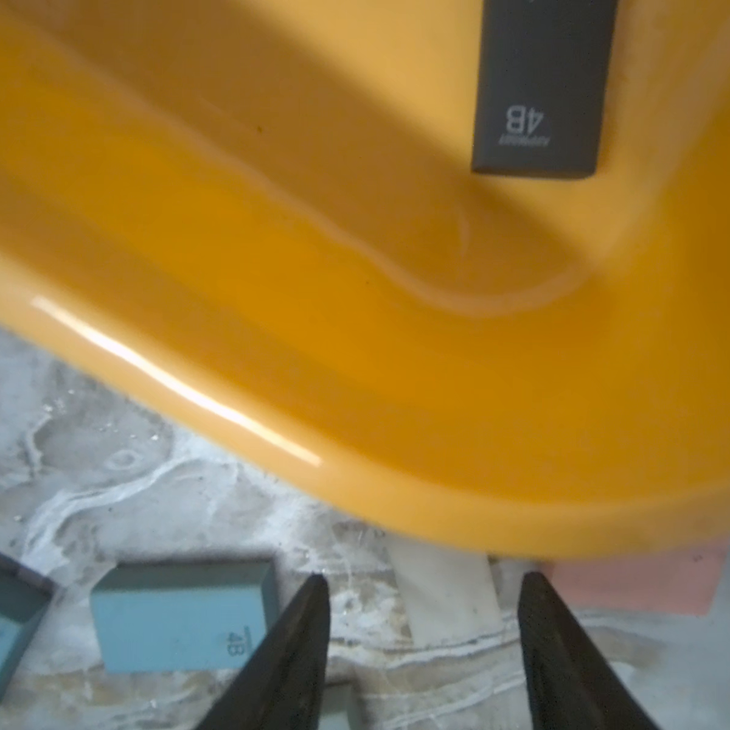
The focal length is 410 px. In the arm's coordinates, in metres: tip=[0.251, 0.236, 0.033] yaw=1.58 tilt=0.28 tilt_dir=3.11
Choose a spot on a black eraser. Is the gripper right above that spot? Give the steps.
Black eraser: at (546, 41)
Spot straight below the gripper: (428, 569)
Offset right in the picture ≈ 0.022 m
Offset up in the picture ≈ 0.109 m
Picture right, in the arm's axes = (cos(yaw), sin(yaw)) = (cos(1.58), sin(1.58)) = (-0.009, 1.000)
Picture up, in the arm's axes = (-sin(yaw), cos(yaw)) = (-1.000, -0.009)
Move = offset right × picture right + offset up × picture up = 0.022 × (-0.009, 1.000) + 0.109 × (-1.000, -0.009) = (-0.109, 0.021) m
Goal = tip + move = (0.251, 0.236) + (-0.109, 0.021) = (0.142, 0.257) m
Length of the move = √((-0.109)² + 0.021²) = 0.111 m
Lined up (within 0.02 m)? 0.111 ≥ 0.02, so no
